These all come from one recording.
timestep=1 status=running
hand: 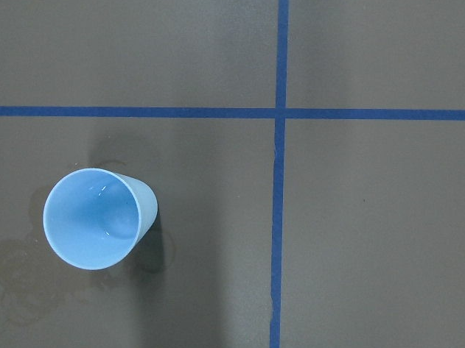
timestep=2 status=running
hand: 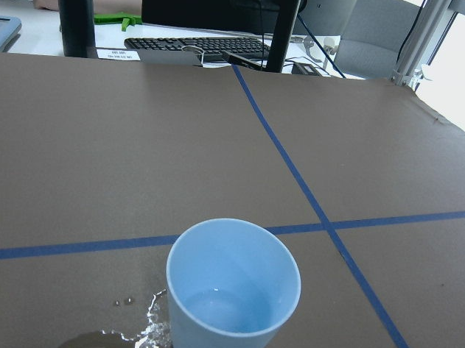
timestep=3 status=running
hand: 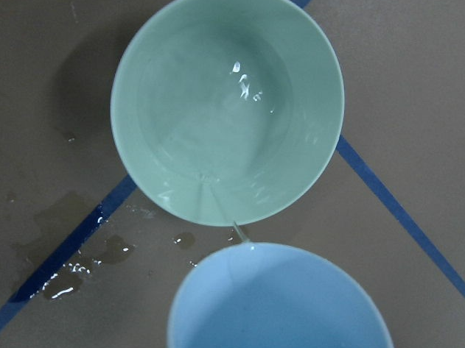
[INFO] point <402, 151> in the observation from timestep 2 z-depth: 20 inches
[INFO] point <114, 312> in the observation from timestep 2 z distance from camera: 10 inches
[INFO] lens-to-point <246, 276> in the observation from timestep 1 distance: 13 inches
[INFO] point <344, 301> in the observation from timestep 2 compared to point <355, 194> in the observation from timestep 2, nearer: point <344, 301> in the observation from timestep 2
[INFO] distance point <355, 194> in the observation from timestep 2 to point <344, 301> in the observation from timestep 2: 6 inches
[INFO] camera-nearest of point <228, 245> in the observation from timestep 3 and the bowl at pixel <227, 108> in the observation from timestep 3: the bowl at pixel <227, 108> in the observation from timestep 3
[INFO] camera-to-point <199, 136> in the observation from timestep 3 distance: 8 inches
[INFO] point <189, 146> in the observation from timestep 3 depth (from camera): 8 inches
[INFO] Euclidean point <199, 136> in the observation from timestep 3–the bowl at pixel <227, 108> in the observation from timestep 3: 1 inch
